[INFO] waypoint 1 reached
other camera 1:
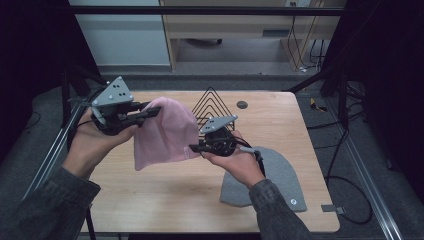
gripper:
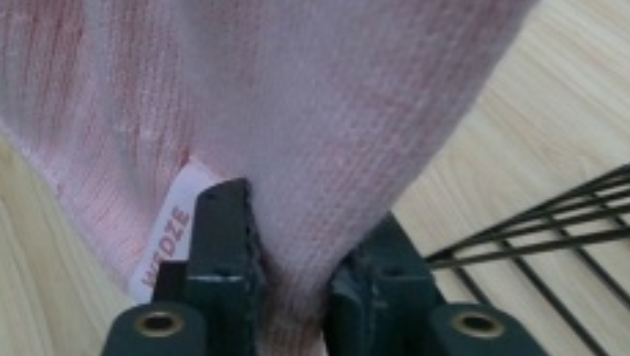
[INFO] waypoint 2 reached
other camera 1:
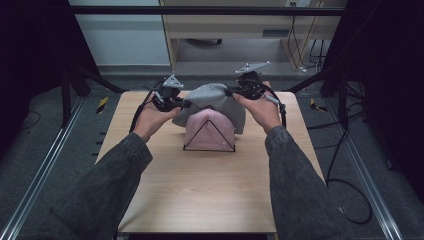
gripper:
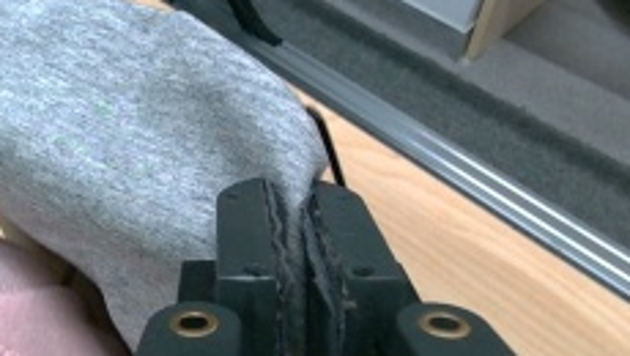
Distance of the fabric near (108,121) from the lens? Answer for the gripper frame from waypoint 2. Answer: 4.5 inches.
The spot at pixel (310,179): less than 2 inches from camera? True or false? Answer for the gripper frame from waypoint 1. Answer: False.
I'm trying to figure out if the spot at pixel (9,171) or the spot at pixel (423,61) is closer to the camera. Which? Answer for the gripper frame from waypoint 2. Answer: The spot at pixel (9,171).
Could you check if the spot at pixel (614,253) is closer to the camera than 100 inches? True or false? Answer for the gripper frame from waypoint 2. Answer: True.
